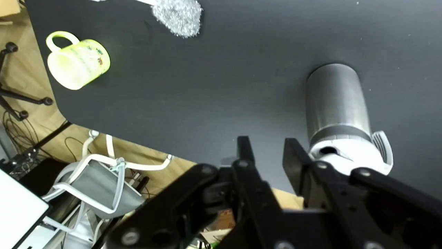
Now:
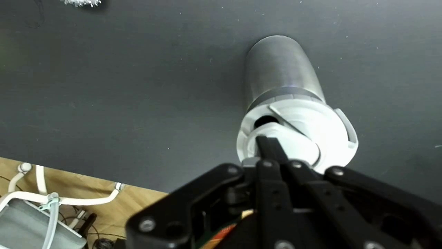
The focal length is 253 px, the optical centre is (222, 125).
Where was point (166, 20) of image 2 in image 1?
[246, 45]
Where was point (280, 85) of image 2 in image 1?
[339, 122]
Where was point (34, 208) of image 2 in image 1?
[106, 168]
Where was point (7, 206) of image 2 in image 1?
[88, 165]
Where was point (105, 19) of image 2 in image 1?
[198, 41]
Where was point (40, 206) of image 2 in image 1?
[110, 167]
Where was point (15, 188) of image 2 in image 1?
[87, 150]
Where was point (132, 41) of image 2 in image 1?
[217, 58]
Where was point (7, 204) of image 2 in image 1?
[87, 163]
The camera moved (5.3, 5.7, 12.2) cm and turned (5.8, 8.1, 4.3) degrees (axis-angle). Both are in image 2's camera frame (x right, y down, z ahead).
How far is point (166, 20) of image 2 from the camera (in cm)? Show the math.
Match in image 1: (246, 45)
Lens distortion: small
With the camera's turn undone = (246, 45) rotated by (-5.8, -8.1, -4.3) degrees = (205, 72)
Disparity in y = 72 − 20 = 52 px
Pixels from centre = 72 − 125 = -53 px
Depth = (focal length × move down − pixels from centre × move ahead) / disparity = (253 × 5.7 − (-53) × 12.2) / 52 = (1442.1 − (-646.6)) / 52 = 2088.7 / 52 = 40.2 cm
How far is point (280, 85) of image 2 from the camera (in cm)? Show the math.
Match in image 1: (339, 122)
Lens distortion: small
With the camera's turn undone = (339, 122) rotated by (-5.8, -8.1, -4.3) degrees = (299, 140)
Disparity in y = 140 − 85 = 55 px
Pixels from centre = 140 − 125 = 15 px
Depth = (focal length × move down − pixels from centre × move ahead) / disparity = (253 × 5.7 − 15 × 12.2) / 55 = (1442.1 − 183) / 55 = 1259.1 / 55 = 22.9 cm
